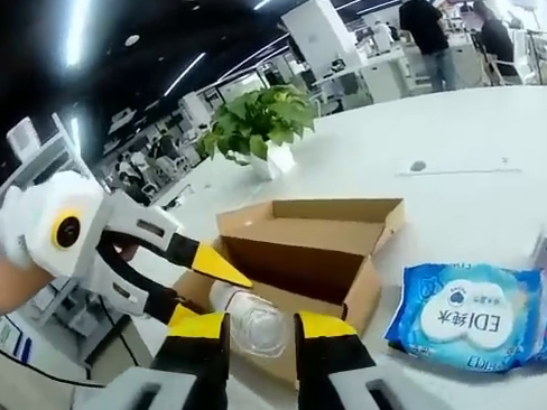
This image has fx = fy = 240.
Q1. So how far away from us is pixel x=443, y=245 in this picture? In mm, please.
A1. Approx. 273 mm

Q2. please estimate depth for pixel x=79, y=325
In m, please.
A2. Approx. 1.569 m

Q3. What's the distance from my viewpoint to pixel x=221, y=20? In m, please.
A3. Approx. 3.306 m

